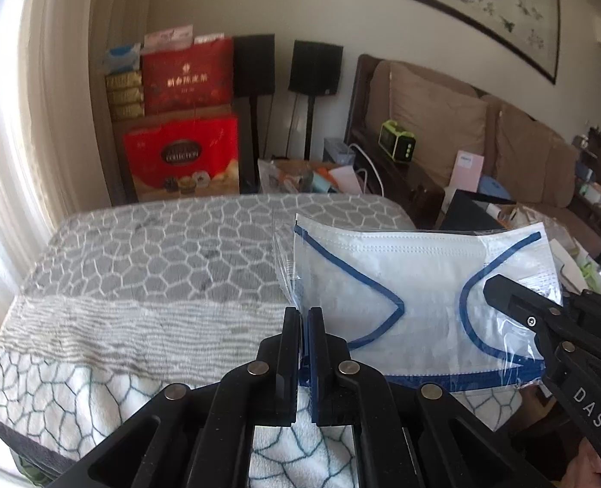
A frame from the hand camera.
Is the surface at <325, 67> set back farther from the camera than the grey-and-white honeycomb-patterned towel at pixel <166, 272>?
Yep.
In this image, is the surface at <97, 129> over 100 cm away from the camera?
Nope.
